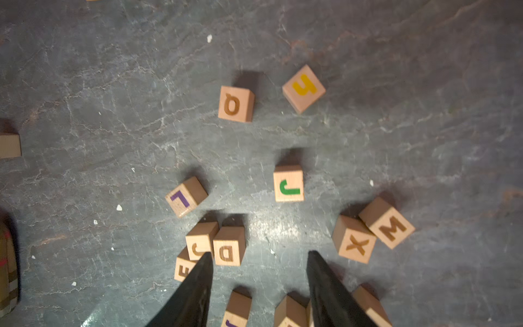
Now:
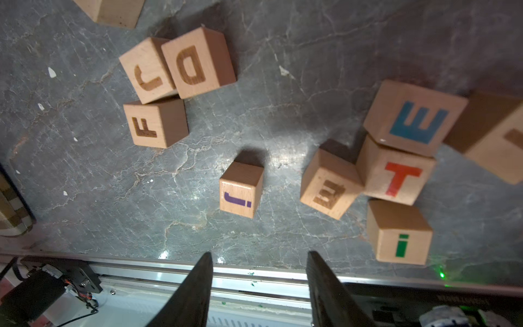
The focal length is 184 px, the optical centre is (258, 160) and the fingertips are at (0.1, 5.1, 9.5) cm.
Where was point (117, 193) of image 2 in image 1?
[128, 293]
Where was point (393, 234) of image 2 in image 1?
out of view
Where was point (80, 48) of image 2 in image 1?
[150, 203]
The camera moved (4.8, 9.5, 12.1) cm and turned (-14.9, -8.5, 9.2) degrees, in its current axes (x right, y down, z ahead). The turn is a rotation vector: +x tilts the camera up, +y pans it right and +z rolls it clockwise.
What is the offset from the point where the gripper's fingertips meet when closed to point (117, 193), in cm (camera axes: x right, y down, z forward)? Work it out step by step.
In image 1: (128, 293)
Lens distortion: small
Without the rotation = (128, 293) rotated by (14.9, 8.5, -9.2) degrees = (194, 237)
Parallax in x = 194 - 117 = 77 px
Pixels from centre = 194 - 258 = -64 px
Depth = (focal length * move right - pixels from centre * move ahead) / parallax = (184 * 4.8 - (-64) * 12.1) / 77 = (883.2 - (-774.4)) / 77 = 1657.6 / 77 = 21.5 cm
Right of the camera: about -16.5 cm
Down from the camera: about 3.7 cm
From the fingertips = (right, down, depth) - fingertips = (-16.5, 3.7, 21.5) - (0.1, 5.1, 9.5) = (-16.6, -1.4, 12.0) cm
Would closing now pinch that exact spot? no
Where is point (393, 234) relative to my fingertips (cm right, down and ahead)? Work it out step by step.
In image 1: out of view, so can't triangulate
Depth by eye: about 12.2 cm
Right of the camera: about 9.0 cm
Down from the camera: about 4.6 cm
From the fingertips = (right, down, depth) - fingertips = (9.0, 4.6, 12.2) - (0.1, 5.1, 9.5) = (8.9, -0.5, 2.7) cm
Would closing now pinch that exact spot? no
